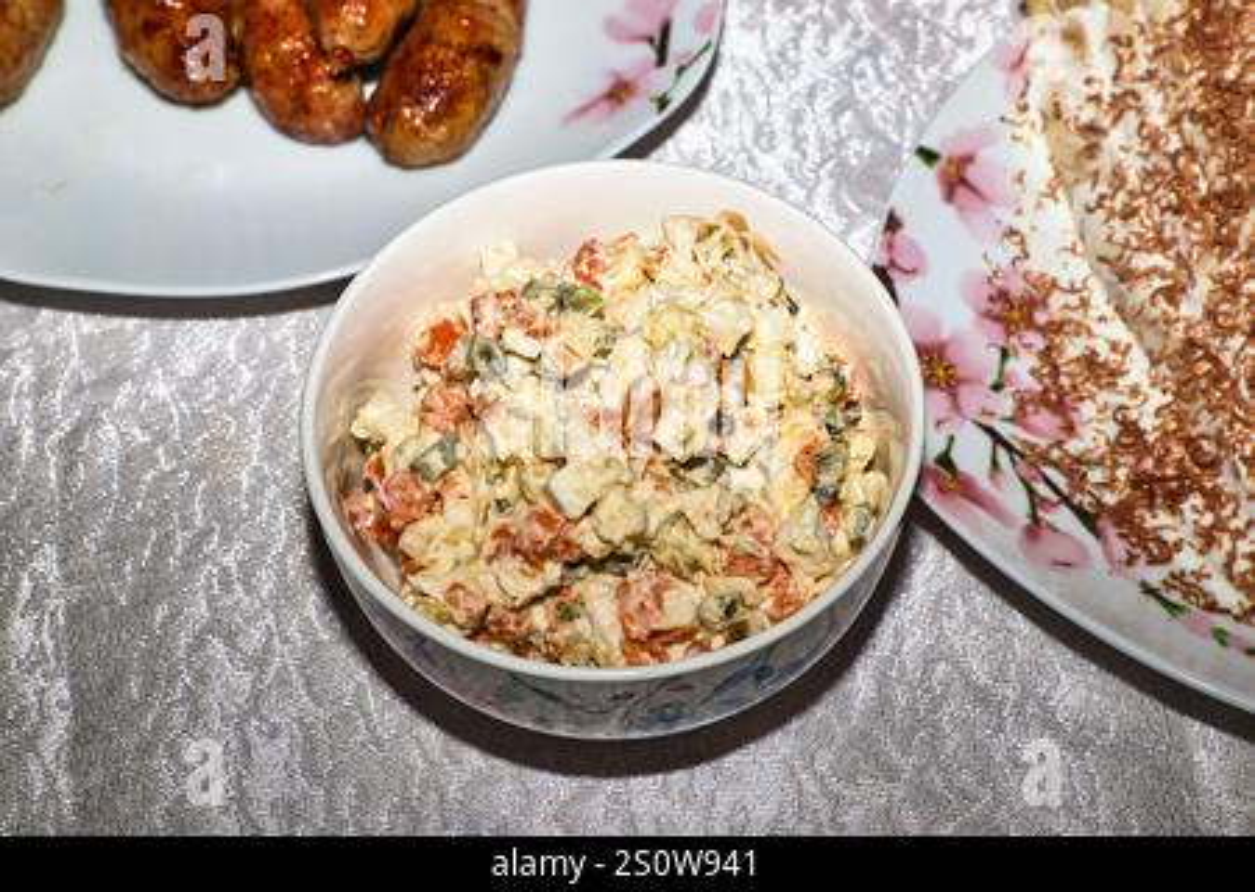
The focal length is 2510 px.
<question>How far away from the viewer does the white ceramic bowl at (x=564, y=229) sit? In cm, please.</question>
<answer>about 63.6 cm</answer>
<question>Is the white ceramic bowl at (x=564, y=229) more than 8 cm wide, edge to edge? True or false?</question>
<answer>true</answer>
